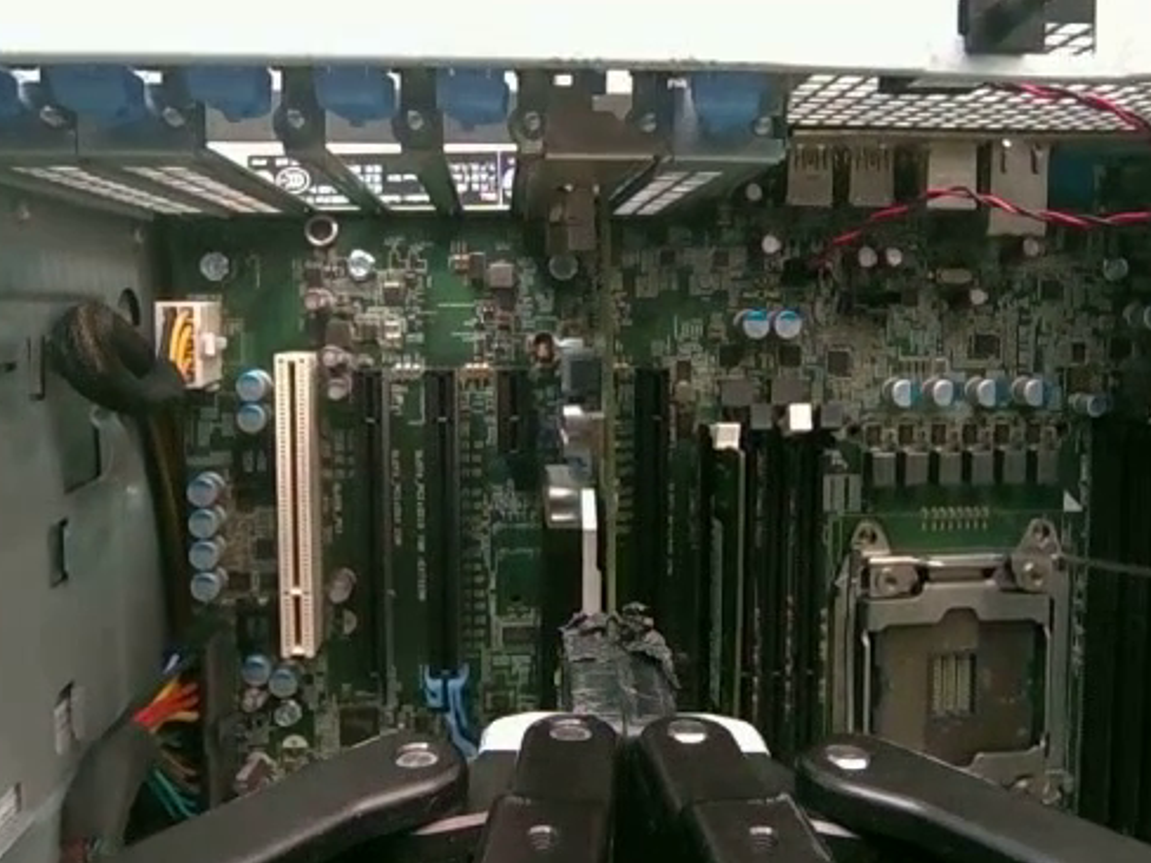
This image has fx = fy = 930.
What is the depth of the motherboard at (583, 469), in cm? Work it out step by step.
Real span ≈ 27.4 cm
Edge pixels: (188, 465), (1091, 475)
Span in pixels = √((1091 − 188)² + (475 − 465)²) = 903 px
Depth = focal length × real span ÷ span in pixels = 930 × 27.4 ÷ 903 = 28.2 cm
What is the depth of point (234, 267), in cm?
26.7
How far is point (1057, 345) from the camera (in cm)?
28.5
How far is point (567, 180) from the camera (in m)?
0.19
